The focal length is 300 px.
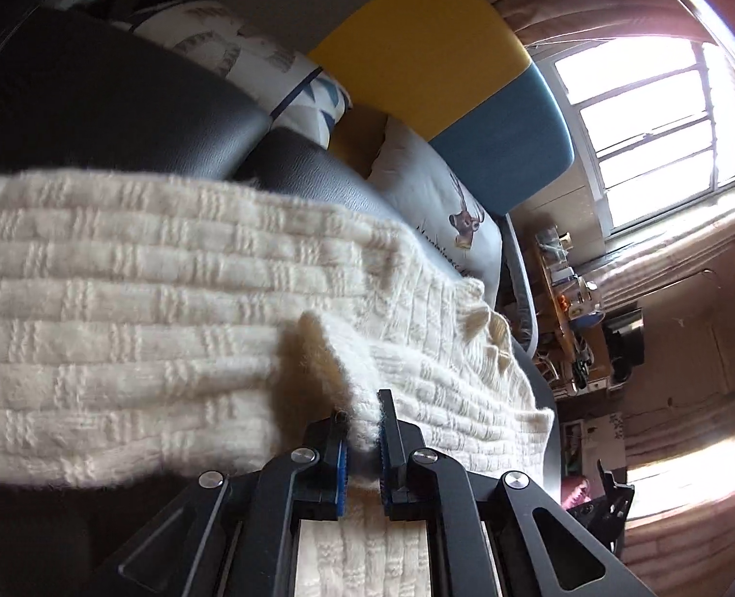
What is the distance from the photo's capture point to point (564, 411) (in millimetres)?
2109

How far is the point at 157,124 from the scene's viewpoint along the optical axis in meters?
0.12

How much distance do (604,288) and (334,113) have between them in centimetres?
154.8

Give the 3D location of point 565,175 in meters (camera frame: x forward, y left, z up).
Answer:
(0.985, -0.846, 0.540)

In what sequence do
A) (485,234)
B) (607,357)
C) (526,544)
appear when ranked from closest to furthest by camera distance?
(526,544) → (485,234) → (607,357)

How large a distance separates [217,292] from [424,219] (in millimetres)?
534

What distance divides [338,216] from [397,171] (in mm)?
454

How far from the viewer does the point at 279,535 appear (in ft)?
0.15

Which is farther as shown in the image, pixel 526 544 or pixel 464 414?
pixel 464 414

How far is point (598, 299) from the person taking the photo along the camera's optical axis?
1222 millimetres

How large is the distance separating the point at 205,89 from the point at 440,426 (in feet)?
0.96

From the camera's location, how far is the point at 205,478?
6.1 cm

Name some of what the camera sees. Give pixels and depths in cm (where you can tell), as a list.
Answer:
- black leather seat [95, 105]
- bright barred window [652, 124]
- cream knitted sweater [134, 308]: 8.7 cm
- cluttered shelf [569, 289]: 110.0 cm
- patterned cushion [245, 66]

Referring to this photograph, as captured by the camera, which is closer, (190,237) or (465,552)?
(465,552)

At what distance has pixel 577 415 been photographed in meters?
2.06

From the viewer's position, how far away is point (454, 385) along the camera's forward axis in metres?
0.20

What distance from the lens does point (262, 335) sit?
126 mm

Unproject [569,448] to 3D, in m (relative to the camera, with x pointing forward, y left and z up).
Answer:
(1.945, -1.821, -1.297)
